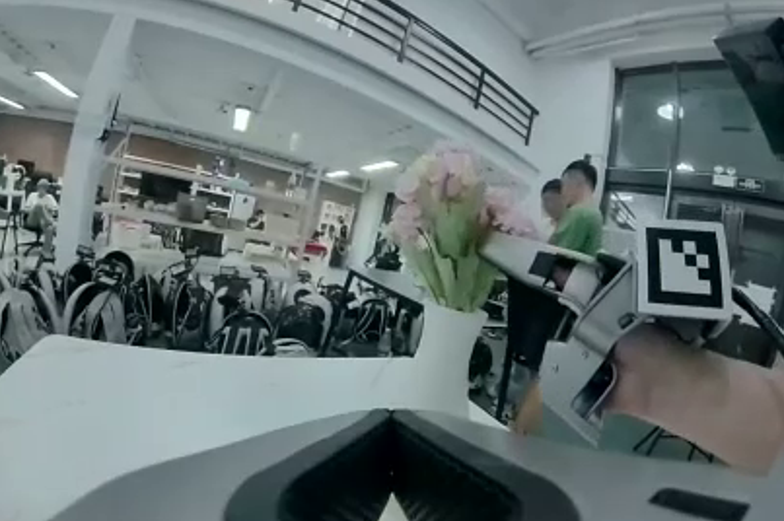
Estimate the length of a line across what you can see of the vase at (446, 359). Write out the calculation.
True size ≈ 4.9 cm
Endpoints: (415, 353), (467, 363)
Size in pixels = √((467 − 415)² + (363 − 353)²) = 53 px
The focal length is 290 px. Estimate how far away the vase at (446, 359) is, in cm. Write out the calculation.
Depth = focal length × true size / size in pixels = 290 × 4.9 / 53 = 26.8 cm
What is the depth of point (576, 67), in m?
3.549
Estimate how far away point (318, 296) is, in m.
2.260
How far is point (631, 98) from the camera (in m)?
3.151
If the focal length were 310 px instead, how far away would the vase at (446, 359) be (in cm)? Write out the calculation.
Depth = focal length × true size / size in pixels = 310 × 4.9 / 53 = 28.7 cm
